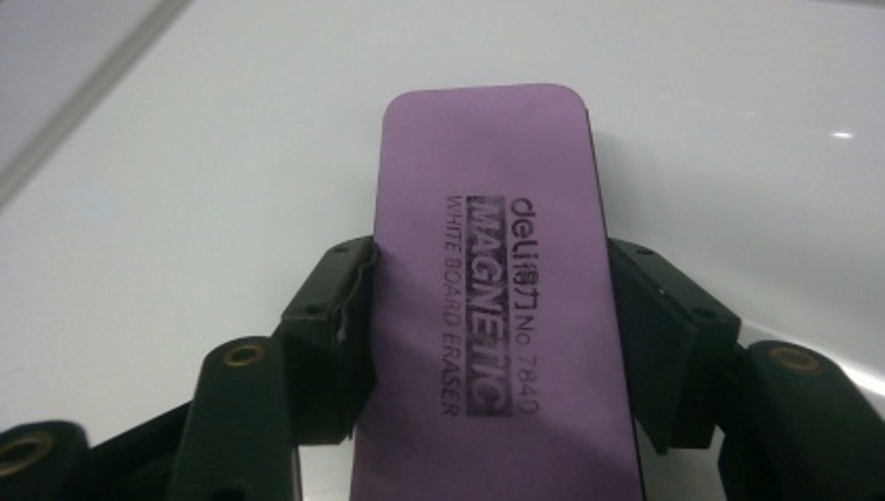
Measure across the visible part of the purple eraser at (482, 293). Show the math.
Actual size ≈ 4.3 cm
Edge pixels: (374, 293), (610, 293)
Size in pixels = 610 − 374 = 236 px
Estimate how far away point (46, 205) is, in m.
0.185
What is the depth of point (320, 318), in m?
0.067
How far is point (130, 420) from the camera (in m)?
0.136
